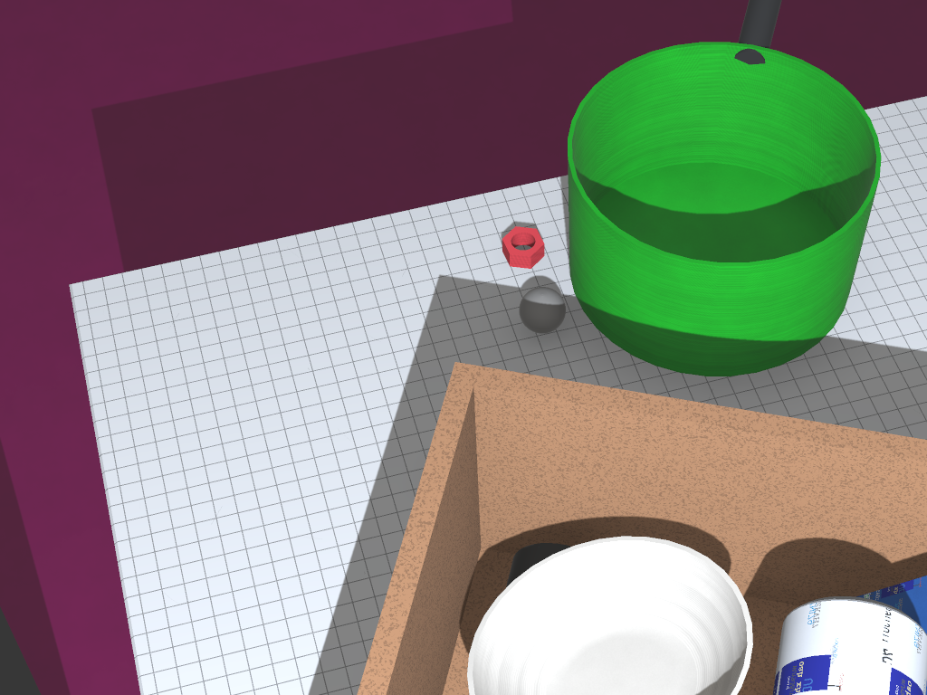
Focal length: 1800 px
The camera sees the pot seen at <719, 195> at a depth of 1.28 meters.
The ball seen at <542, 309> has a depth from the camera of 1.19 meters.
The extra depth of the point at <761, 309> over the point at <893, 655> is 0.25 meters.
